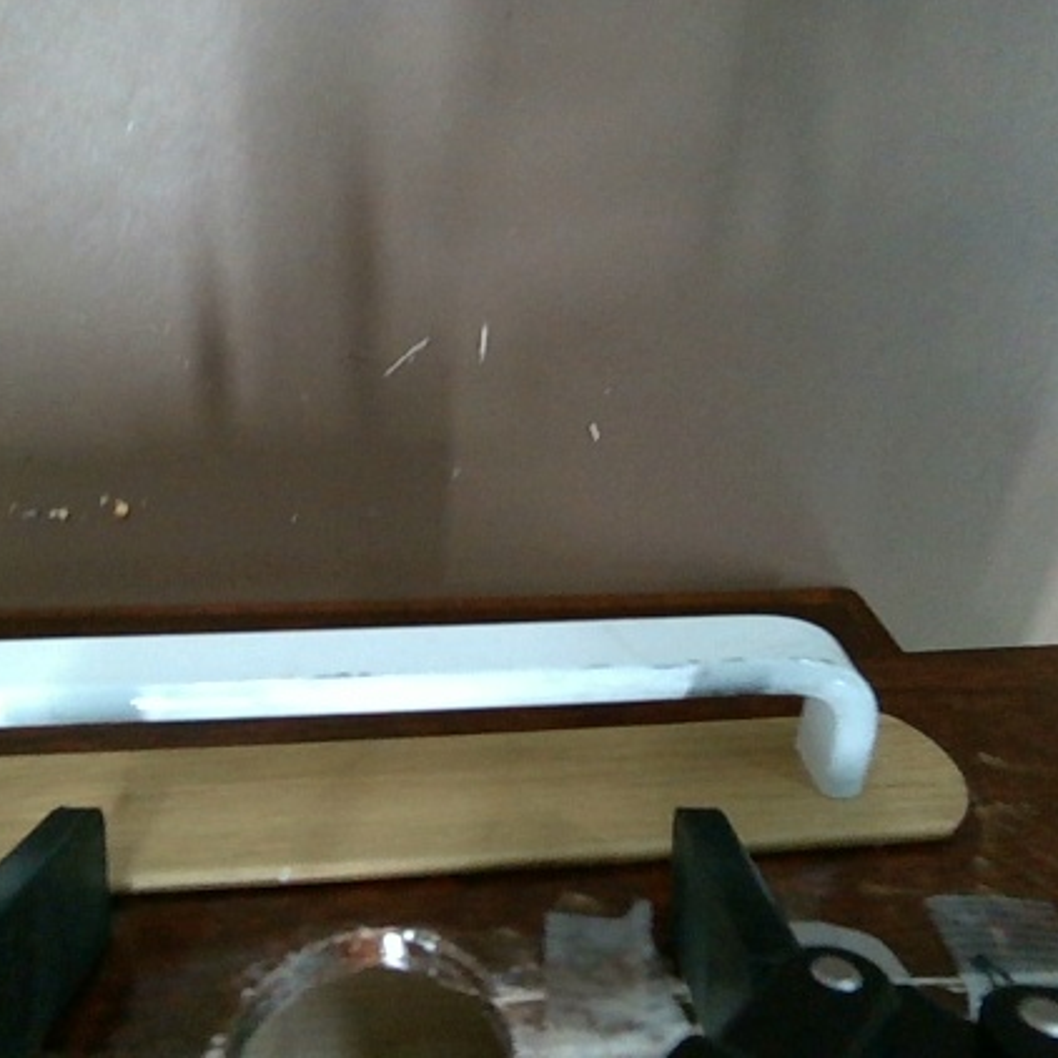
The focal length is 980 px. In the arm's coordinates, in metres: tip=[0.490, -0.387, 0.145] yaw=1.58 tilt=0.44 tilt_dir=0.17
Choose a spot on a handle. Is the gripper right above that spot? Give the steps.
Handle: pixel (344, 678)
Where the gripper would land: (372, 418)
Error right in the image ≈ -0.006 m
Error up in the image ≈ 0.026 m (measured parallel to the ground, though from here the point appears below the landing spot)
Image right, in the arm's axes = (cos(yaw), sin(yaw)) = (cos(1.58), sin(1.58)) = (-0.009, 1.000)
Image up, in the arm's axes = (-sin(yaw), cos(yaw)) = (-1.000, -0.009)
Move = error right * image right + error up * image up = -0.006 * (-0.009, 1.000) + 0.026 * (-1.000, -0.009) = (-0.026, -0.006) m
New position = tip + move = (0.490, -0.387) + (-0.026, -0.006) = (0.464, -0.393) m
Length of the move = sqrt((-0.026)^2 + (-0.006)^2) = 0.027 m
Lined up (within 0.02 m)? 0.027 >= 0.02, so no
